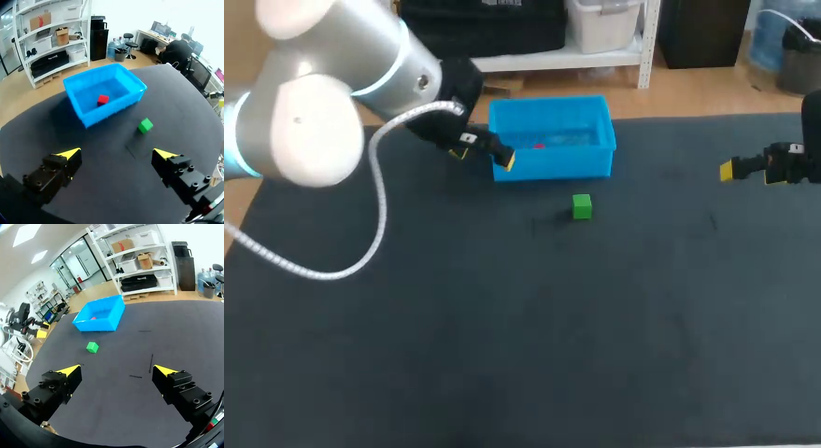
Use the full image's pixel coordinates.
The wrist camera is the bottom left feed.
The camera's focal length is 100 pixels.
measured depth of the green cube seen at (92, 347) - 0.359 meters
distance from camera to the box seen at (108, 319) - 0.356 meters
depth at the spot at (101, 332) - 0.434 meters
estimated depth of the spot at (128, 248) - 1.134 meters
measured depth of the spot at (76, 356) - 0.407 meters
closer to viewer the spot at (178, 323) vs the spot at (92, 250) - The spot at (178, 323)
